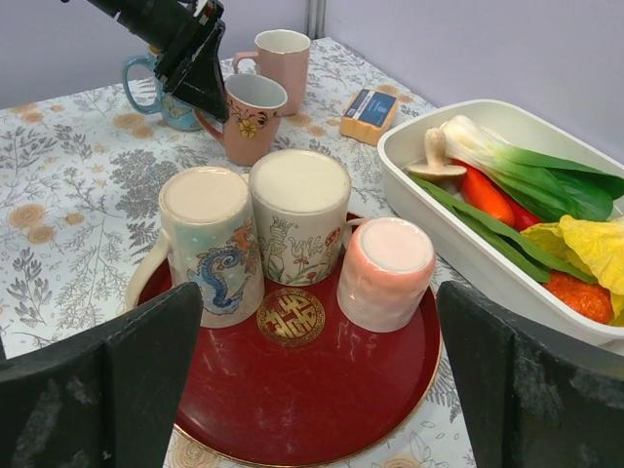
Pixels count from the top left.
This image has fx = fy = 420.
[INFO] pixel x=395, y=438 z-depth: 364 millimetres
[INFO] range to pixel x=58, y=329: 413 millimetres
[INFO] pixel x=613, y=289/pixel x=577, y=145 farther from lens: pixel x=577, y=145
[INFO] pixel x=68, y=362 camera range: 79 millimetres
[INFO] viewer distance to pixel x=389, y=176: 511 millimetres
